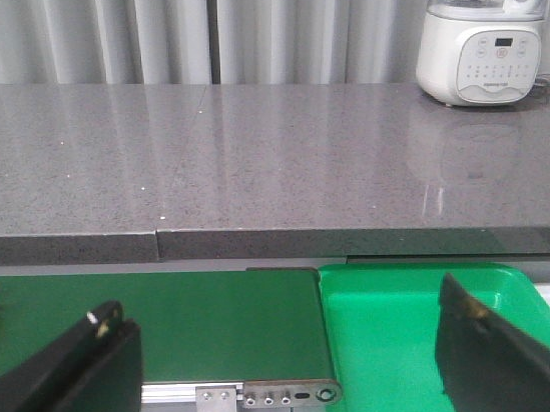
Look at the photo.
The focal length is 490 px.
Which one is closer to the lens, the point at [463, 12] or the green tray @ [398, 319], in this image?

That's the green tray @ [398, 319].

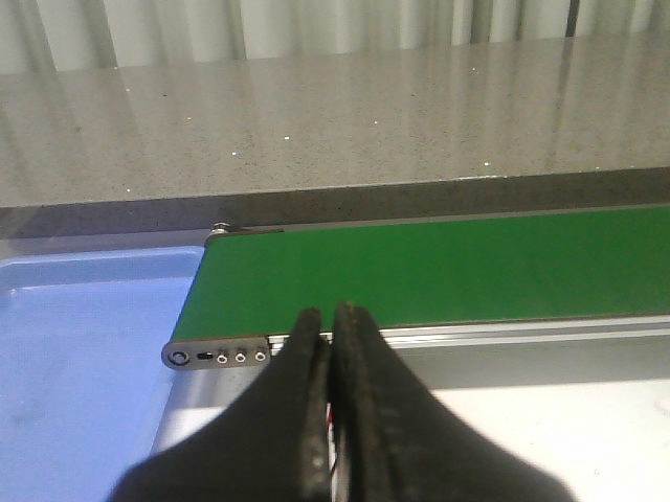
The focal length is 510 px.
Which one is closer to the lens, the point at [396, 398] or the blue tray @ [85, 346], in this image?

That's the point at [396, 398].

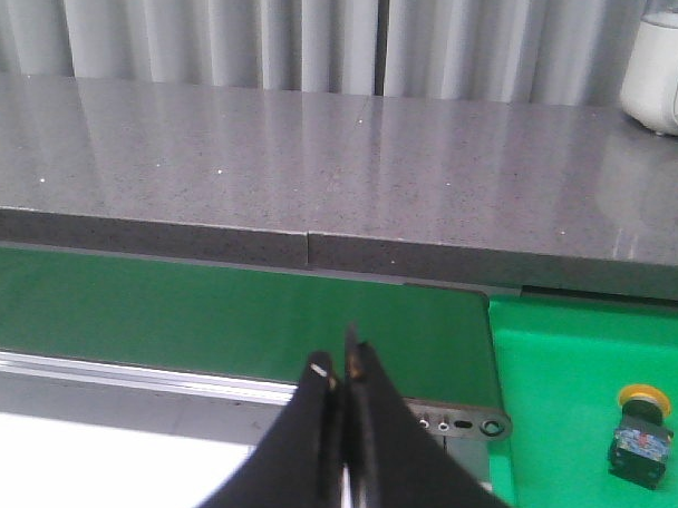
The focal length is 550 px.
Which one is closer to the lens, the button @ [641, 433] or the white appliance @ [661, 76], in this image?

That's the button.

